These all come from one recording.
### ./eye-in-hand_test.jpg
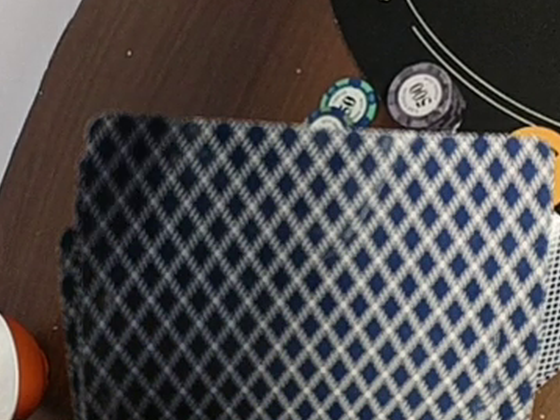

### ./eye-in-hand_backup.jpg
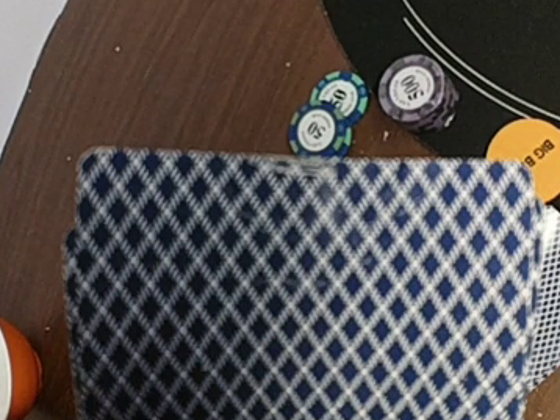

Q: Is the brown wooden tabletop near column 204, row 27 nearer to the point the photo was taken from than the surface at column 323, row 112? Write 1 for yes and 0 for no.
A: 0
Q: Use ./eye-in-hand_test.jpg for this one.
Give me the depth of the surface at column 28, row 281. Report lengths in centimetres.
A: Approx. 48.4 centimeters
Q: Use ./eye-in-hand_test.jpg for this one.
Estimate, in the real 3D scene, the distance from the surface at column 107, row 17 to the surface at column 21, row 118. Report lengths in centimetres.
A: Approx. 16.1 centimeters
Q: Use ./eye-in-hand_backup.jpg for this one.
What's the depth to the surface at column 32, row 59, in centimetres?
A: Approx. 53.9 centimeters
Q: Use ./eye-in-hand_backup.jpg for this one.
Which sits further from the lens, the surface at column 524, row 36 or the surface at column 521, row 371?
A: The surface at column 524, row 36
